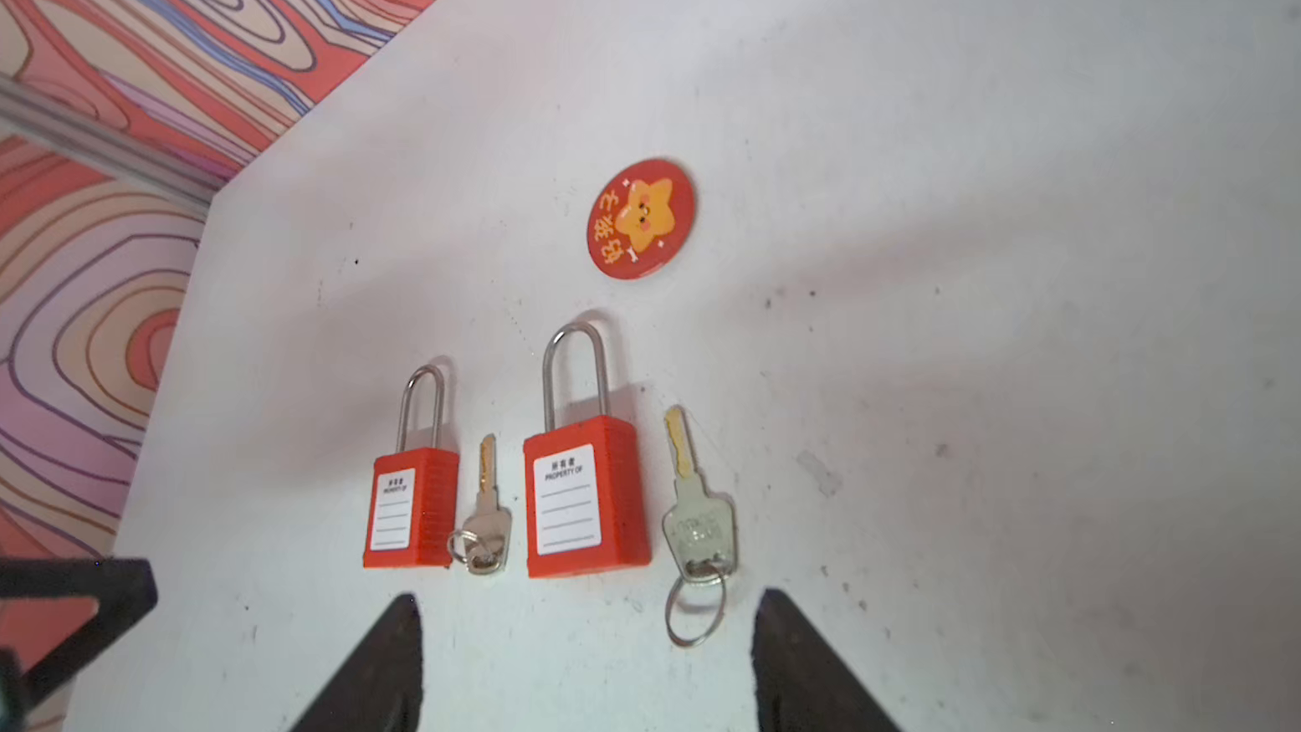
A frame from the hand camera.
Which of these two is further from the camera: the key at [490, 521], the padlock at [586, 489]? the key
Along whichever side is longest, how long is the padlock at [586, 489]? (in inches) approximately 3.7 inches
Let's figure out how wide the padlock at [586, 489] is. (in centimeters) approximately 4.2 centimeters
